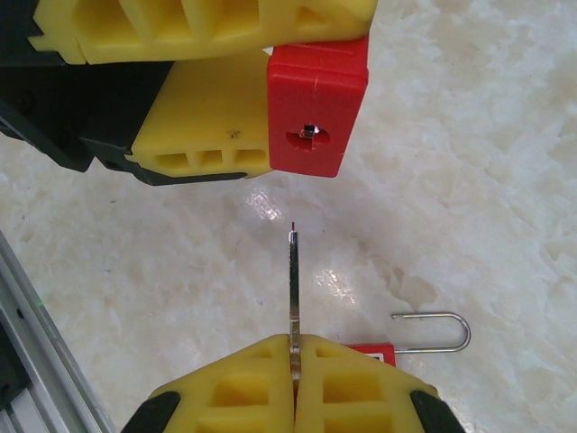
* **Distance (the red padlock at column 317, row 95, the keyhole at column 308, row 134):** 15mm
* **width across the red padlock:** 20mm
